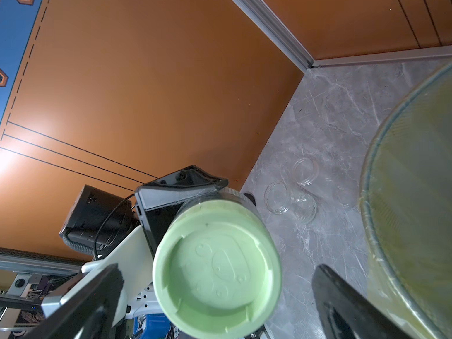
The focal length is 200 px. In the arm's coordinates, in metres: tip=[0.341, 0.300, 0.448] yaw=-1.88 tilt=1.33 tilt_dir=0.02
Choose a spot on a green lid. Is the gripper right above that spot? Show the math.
Green lid: pixel (217, 275)
Going straight down, the gripper lands at: (272, 286)
Gap right in the image ≈ -0.023 m
Gap up in the image ≈ 0.006 m
Image right, in the arm's axes = (cos(yaw), sin(yaw)) = (cos(-1.88), sin(-1.88)) = (-0.304, -0.953)
Image up, in the arm's axes = (-sin(yaw), cos(yaw)) = (0.953, -0.304)
Move = gap right × image right + gap up × image up = -0.023 × (-0.304, -0.953) + 0.006 × (0.953, -0.304) = (0.013, 0.020) m
Target = tip + move = (0.341, 0.300) + (0.013, 0.020) = (0.354, 0.320) m
Distance to move = √(0.013² + 0.020²) = 0.024 m
Lined up (within 0.02 m)? 0.024 ≥ 0.02, so no
